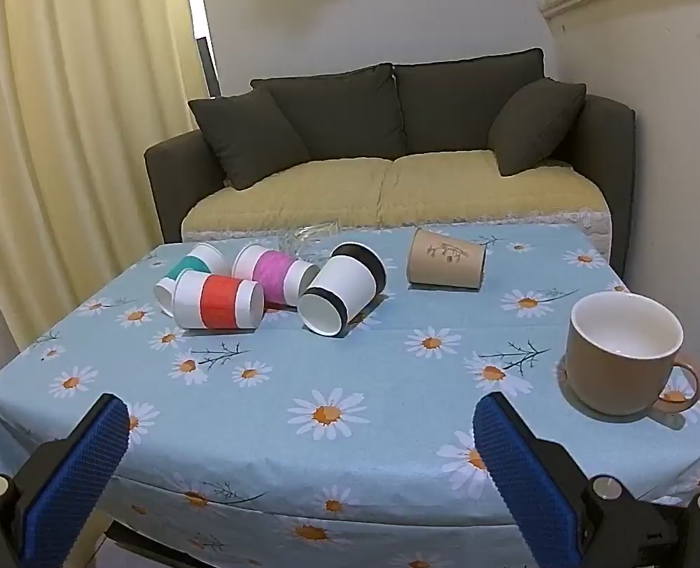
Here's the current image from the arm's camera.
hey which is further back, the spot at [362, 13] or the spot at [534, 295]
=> Of the spot at [362, 13] and the spot at [534, 295], the more remote from the camera is the spot at [362, 13].
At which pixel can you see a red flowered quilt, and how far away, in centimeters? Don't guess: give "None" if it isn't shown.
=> None
